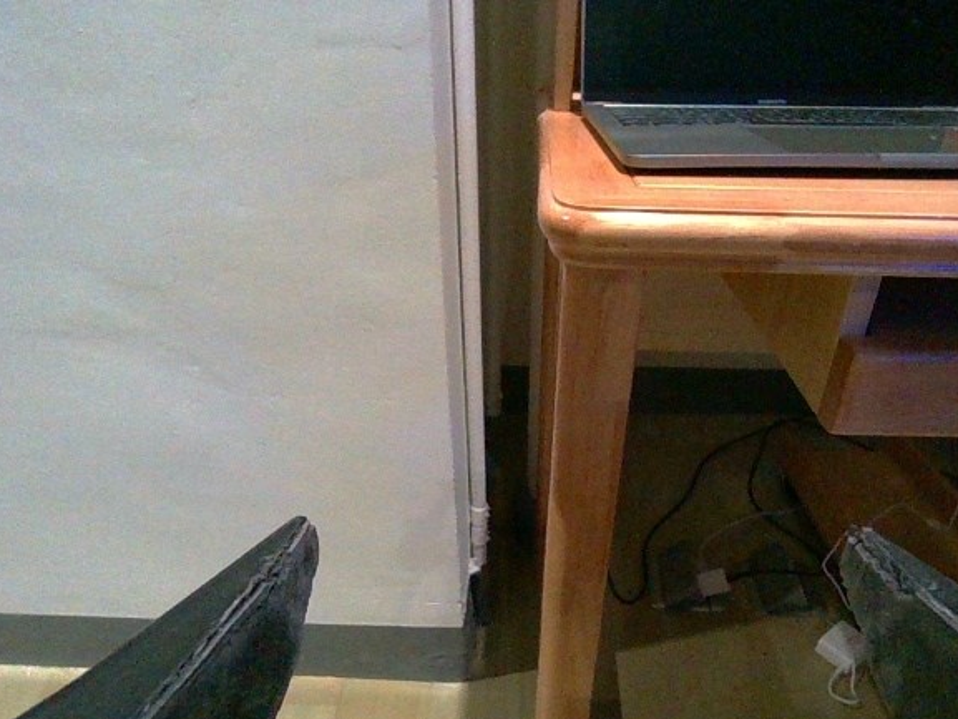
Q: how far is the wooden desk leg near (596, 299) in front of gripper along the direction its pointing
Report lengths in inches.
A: Around 8.8 in forward.
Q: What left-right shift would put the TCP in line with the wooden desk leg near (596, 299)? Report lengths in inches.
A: 1.1 in to the right or so.
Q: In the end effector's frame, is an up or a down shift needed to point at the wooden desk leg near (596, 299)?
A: Go down.
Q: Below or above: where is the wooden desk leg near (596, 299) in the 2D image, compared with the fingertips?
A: The wooden desk leg near (596, 299) appears above the fingertips in the 2D image.
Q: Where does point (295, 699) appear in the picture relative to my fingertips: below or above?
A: In the picture, point (295, 699) is below the fingertips.
